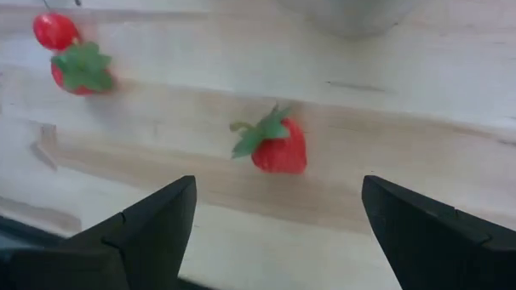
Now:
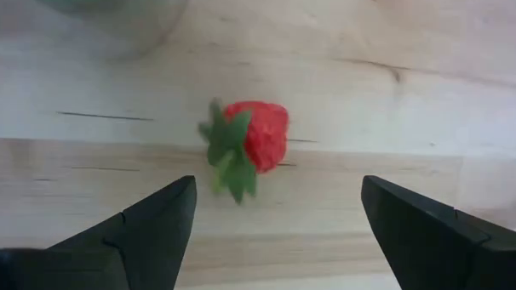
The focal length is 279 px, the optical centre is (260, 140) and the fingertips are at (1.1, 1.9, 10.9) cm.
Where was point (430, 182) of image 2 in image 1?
out of view
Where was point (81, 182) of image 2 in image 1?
[331, 137]
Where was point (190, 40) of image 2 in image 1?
[441, 22]
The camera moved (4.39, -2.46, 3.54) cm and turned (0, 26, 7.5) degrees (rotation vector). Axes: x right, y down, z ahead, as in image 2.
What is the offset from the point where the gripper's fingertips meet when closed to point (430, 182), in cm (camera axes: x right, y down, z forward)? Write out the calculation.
In image 1: out of view, so can't triangulate
Estimated depth: about 15.4 cm
Right of the camera = (x - centre x) * depth / focal length = (430 - 260) * 15.4 / 279 = 9.4 cm
Down from the camera = (y - centre y) * depth / focal length = (182 - 140) * 15.4 / 279 = 2.3 cm
Offset = (right, down, depth) - fingertips = (9.4, 2.3, 15.4) - (1.1, 1.9, 10.9) = (8.3, 0.4, 4.5) cm
Would the fingertips close on that exact spot? no
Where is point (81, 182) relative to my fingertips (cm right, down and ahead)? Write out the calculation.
In image 1: (331, 137)
Lens distortion: small
With the camera's turn undone = (331, 137) rotated by (0, -26, -7.5) degrees = (201, 136)
Disparity in x = 201 - 81 = 120 px
Pixels from centre = 201 - 260 = -59 px
Depth = (focal length * move right - pixels from centre * move ahead) / disparity = (279 * 4.39 - (-59) * 3.54) / 120 = (1224.81 - (-208.86)) / 120 = 1433.67 / 120 = 11.9 cm
Right of the camera = (x - centre x) * depth / focal length = (81 - 260) * 11.9 / 279 = -7.6 cm
Down from the camera = (y - centre y) * depth / focal length = (182 - 140) * 11.9 / 279 = 1.8 cm
Offset = (right, down, depth) - fingertips = (-7.6, 1.8, 11.9) - (1.1, 1.9, 10.9) = (-8.7, -0.1, 1.0) cm
Would the fingertips close on that exact spot? no
